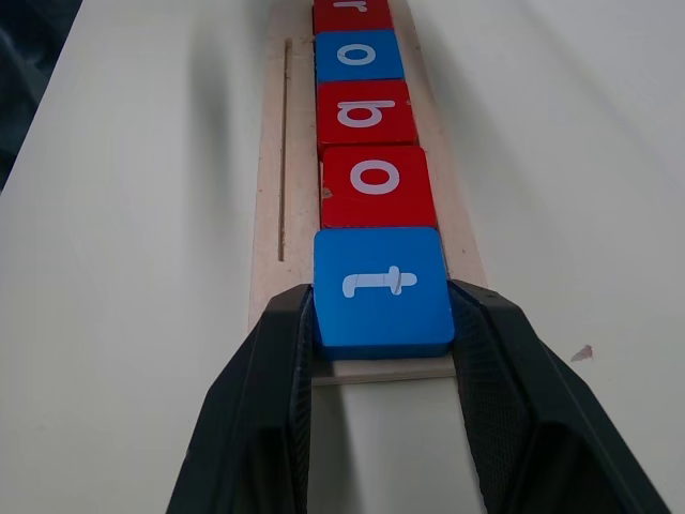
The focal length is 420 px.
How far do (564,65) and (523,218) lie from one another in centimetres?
8.8

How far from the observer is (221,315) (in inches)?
4.75

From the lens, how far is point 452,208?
0.125 metres

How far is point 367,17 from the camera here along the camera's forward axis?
16.2cm

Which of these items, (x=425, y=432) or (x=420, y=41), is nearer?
(x=425, y=432)

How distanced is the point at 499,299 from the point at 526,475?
0.031 m

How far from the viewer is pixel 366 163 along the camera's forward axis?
0.389ft

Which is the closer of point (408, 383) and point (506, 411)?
point (506, 411)

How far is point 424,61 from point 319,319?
138 mm

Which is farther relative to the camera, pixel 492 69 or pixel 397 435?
pixel 492 69

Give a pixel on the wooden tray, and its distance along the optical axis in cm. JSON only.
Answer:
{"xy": [280, 182], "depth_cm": 12.7}

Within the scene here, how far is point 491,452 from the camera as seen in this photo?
0.072m

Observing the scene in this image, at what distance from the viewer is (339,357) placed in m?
0.091

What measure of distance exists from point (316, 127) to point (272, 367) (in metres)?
0.092

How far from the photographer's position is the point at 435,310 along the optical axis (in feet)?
0.293

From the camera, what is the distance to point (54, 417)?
108 mm

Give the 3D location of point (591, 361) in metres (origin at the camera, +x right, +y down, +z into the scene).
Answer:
(0.067, 0.027, 0.109)

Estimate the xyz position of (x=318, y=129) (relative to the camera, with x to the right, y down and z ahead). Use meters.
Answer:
(-0.006, -0.039, 0.129)
